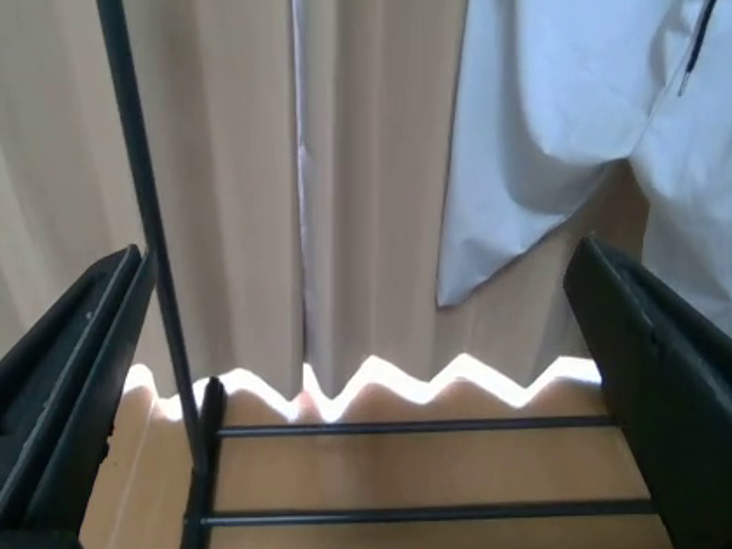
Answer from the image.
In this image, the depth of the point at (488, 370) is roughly 1059mm.
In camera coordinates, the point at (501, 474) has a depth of 939mm.
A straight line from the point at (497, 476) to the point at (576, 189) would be 492mm long.
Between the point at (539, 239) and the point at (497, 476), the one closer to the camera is the point at (539, 239).
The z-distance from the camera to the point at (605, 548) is 857mm.
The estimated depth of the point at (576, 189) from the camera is 690mm.
